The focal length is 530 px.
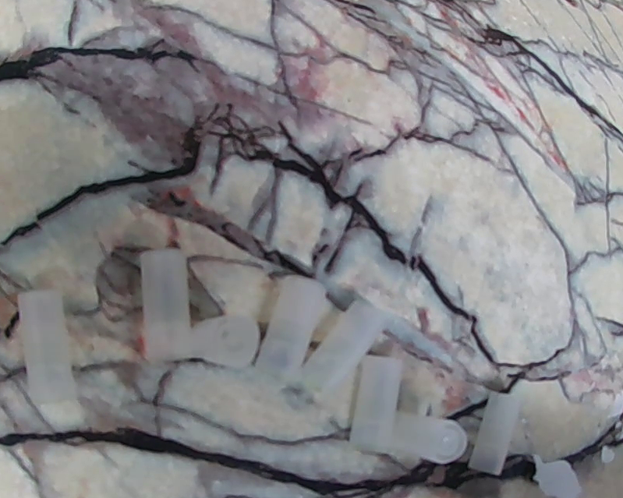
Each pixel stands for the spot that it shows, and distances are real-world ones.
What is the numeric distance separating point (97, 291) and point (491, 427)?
17.4 cm

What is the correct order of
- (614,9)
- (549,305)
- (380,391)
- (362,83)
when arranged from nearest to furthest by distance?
(380,391), (362,83), (549,305), (614,9)

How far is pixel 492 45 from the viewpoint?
10.12 inches

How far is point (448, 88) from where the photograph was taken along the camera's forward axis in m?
0.237

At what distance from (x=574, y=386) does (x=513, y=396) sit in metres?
0.048

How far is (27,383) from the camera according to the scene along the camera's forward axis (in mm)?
148

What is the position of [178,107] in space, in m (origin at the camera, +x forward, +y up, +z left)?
(0.185, 0.053, 0.050)

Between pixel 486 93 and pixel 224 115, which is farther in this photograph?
pixel 486 93

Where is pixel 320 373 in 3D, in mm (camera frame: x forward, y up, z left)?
(189, -46, -3)

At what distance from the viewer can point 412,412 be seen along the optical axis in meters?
0.201

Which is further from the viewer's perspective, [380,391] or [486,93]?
[486,93]

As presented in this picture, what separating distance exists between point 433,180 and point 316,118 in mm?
59

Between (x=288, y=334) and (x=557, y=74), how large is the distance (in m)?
0.229

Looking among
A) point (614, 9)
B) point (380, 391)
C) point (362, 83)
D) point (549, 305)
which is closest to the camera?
point (380, 391)

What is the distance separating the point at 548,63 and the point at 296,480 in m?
0.267

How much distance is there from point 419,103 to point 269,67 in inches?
2.82

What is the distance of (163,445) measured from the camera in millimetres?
162

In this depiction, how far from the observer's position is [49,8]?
0.557 feet

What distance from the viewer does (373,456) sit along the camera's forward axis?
191mm

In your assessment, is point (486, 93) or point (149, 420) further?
point (486, 93)

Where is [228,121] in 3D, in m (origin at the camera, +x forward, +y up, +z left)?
(0.191, 0.048, 0.031)

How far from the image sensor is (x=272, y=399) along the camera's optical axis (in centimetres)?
18.0

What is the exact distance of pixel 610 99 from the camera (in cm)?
29.9
